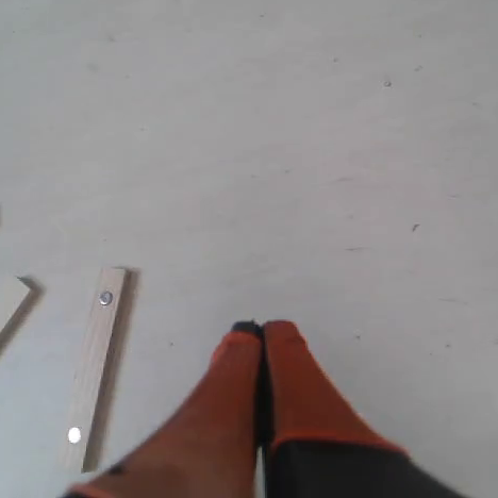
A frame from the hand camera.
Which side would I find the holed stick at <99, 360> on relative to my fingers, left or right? Left, I think.
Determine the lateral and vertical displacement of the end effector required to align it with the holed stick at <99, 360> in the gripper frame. Shift 3.8 in left and 4.4 in down.
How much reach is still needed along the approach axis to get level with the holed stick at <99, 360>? Estimated 6.3 in.
